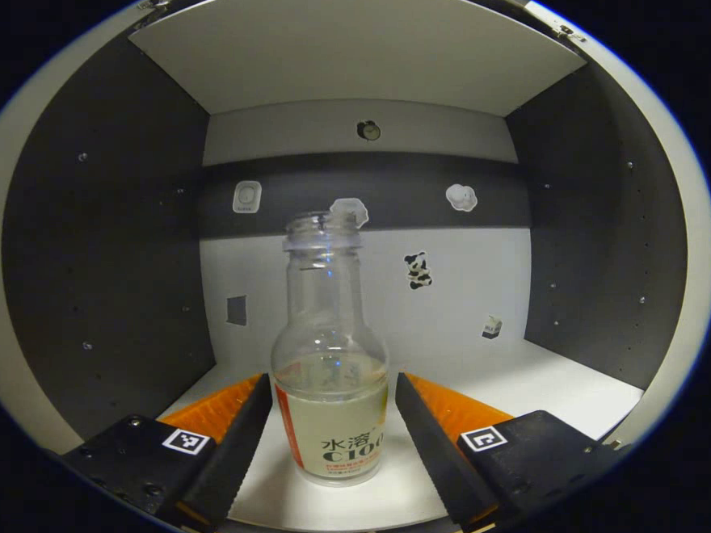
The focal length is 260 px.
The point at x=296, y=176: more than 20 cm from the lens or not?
yes
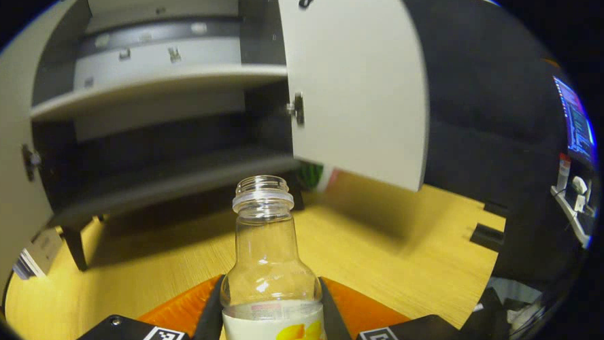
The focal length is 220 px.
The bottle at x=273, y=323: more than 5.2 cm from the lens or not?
yes
